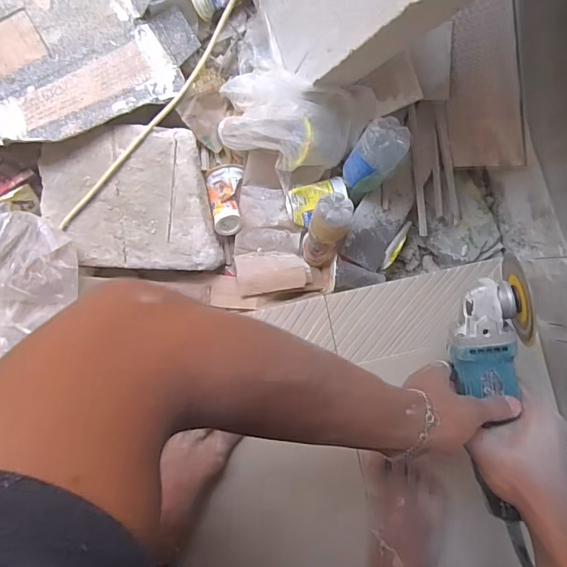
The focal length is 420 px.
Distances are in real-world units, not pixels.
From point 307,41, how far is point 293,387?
417 millimetres

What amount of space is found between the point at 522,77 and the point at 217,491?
0.66 m

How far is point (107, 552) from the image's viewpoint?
0.16 meters

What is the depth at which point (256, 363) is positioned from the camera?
0.25 meters

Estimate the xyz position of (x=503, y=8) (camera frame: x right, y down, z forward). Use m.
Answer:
(0.275, -0.343, 0.455)

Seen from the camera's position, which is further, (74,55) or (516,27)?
(74,55)

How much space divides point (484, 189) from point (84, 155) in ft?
2.03

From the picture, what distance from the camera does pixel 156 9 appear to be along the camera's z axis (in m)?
0.57

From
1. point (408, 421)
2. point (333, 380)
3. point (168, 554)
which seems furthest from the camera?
point (168, 554)

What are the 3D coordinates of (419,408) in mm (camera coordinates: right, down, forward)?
(119, 102, 375)

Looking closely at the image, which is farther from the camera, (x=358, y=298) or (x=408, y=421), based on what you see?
(x=358, y=298)

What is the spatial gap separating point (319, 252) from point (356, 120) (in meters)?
0.20

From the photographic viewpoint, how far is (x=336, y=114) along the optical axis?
0.54 metres

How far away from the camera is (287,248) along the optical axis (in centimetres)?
65.6

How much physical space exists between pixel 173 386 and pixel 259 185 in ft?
1.48

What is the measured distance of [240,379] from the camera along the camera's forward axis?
248 millimetres

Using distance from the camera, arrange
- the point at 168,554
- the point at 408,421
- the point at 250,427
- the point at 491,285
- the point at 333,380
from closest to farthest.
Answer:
the point at 250,427, the point at 333,380, the point at 408,421, the point at 491,285, the point at 168,554

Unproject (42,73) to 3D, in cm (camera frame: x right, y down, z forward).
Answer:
(-34.7, -31.0, 59.6)

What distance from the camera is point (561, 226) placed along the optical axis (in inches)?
19.24

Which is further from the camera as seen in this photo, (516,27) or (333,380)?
(516,27)

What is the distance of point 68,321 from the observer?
0.23 m

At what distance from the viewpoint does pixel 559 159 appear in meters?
0.46

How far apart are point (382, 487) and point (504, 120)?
516 millimetres
